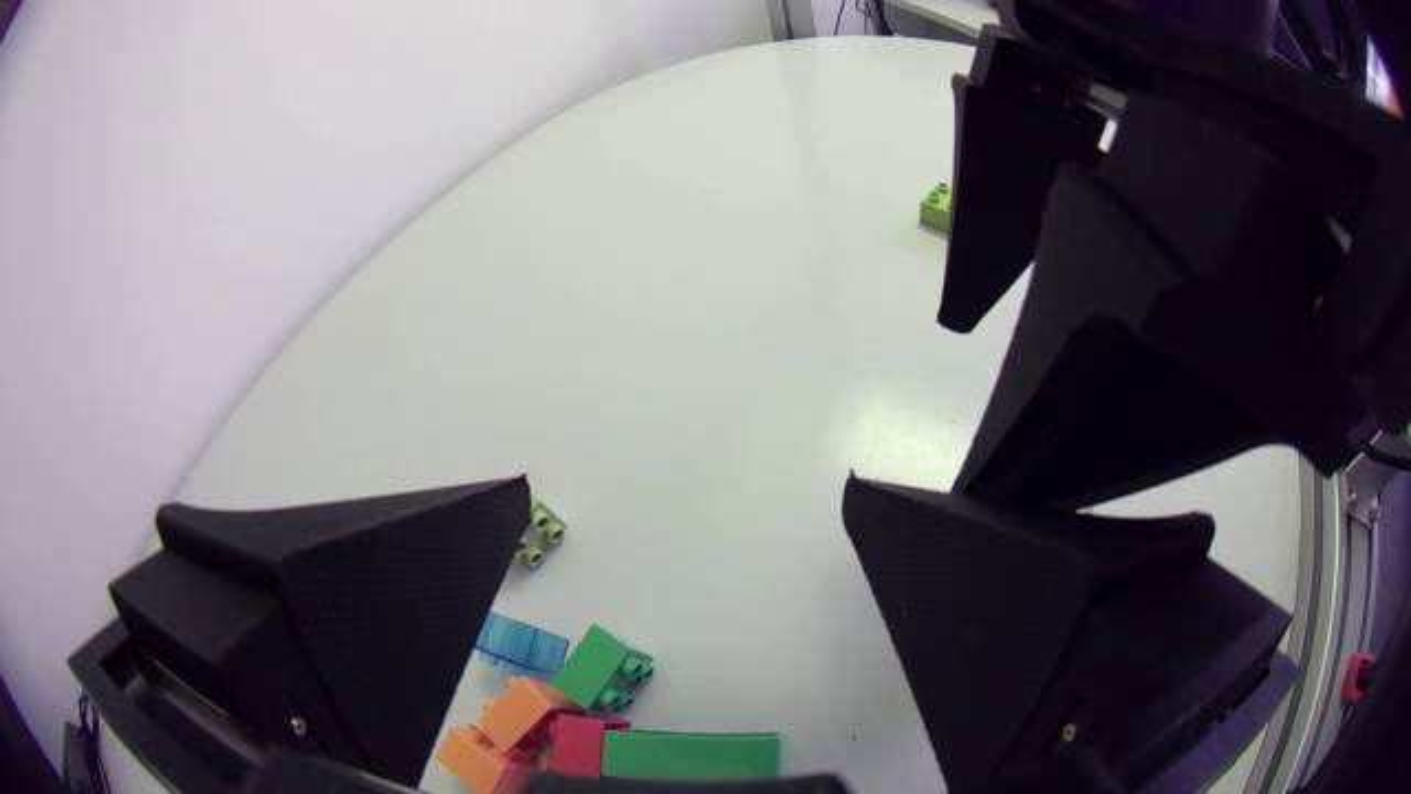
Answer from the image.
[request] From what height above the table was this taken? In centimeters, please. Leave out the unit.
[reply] 21.5
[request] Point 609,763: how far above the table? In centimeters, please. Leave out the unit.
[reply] 3.1
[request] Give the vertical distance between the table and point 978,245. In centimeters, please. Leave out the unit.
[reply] 12.1
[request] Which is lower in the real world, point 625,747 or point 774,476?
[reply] point 774,476
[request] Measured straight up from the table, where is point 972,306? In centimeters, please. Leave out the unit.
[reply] 10.3
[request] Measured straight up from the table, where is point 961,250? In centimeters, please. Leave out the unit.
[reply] 11.9
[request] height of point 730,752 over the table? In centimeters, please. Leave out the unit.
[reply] 3.1
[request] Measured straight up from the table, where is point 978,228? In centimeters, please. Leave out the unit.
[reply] 12.6
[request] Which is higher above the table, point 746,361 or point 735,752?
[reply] point 735,752
